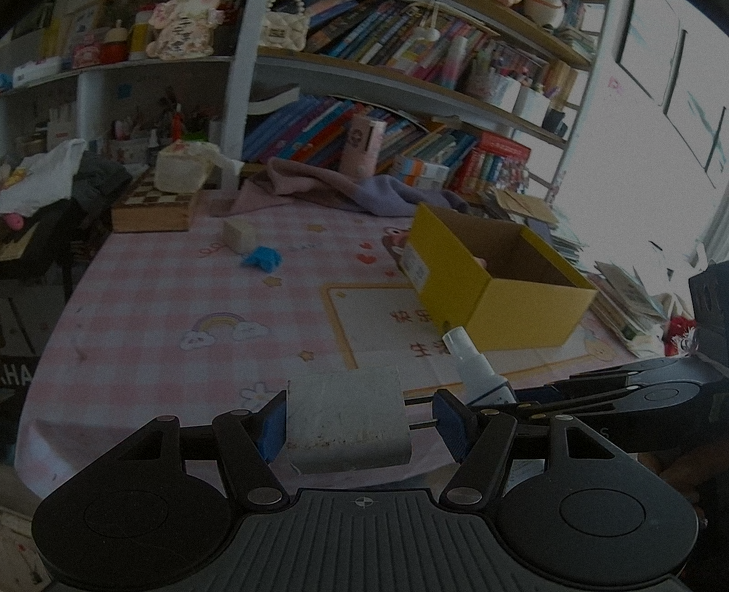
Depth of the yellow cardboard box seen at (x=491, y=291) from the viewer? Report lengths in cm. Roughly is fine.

Measured from the camera, the yellow cardboard box seen at (x=491, y=291) is 38 centimeters away.

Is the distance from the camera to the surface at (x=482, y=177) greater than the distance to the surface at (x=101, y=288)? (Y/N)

Y

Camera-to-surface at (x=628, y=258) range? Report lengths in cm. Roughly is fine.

The depth at the surface at (x=628, y=258) is 145 centimeters.

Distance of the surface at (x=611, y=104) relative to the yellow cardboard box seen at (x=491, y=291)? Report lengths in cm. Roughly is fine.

The vector from the yellow cardboard box seen at (x=491, y=291) to the surface at (x=611, y=104) has a length of 156 centimeters.

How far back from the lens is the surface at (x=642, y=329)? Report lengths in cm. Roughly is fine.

The photo places the surface at (x=642, y=329) at a depth of 58 centimeters.

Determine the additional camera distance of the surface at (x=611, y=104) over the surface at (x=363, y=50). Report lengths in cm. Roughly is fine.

The surface at (x=611, y=104) is farther from the camera than the surface at (x=363, y=50) by 42 centimeters.

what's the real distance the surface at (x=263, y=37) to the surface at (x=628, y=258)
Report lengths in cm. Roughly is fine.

As the crow flies, the surface at (x=263, y=37) to the surface at (x=628, y=258) is 192 centimeters.

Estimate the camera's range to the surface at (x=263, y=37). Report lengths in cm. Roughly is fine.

Seen from the camera, the surface at (x=263, y=37) lies at a depth of 51 centimeters.

